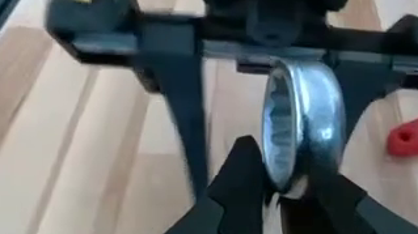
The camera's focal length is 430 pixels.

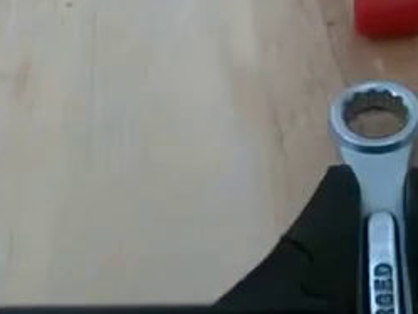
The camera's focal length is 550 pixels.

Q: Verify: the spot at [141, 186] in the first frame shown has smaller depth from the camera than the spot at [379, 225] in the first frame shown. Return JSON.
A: {"estimate": false}
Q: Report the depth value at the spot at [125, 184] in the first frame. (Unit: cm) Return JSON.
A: {"estimate_cm": 26.4}
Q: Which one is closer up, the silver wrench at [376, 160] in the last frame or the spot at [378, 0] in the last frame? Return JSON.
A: {"estimate": "silver wrench at [376, 160] in the last frame"}
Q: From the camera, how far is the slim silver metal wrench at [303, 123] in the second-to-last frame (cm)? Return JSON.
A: {"estimate_cm": 7.8}
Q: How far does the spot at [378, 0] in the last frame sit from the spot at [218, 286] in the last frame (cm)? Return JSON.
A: {"estimate_cm": 7.7}
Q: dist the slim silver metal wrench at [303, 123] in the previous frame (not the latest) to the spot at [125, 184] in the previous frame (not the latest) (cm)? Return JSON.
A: {"estimate_cm": 20.2}
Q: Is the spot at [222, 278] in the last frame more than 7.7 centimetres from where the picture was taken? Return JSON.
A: {"estimate": true}
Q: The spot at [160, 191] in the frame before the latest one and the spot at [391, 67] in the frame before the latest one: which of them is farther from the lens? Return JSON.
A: {"estimate": "spot at [160, 191] in the frame before the latest one"}
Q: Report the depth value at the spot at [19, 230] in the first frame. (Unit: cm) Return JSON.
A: {"estimate_cm": 24.8}
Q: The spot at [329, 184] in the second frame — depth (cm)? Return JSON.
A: {"estimate_cm": 9.3}
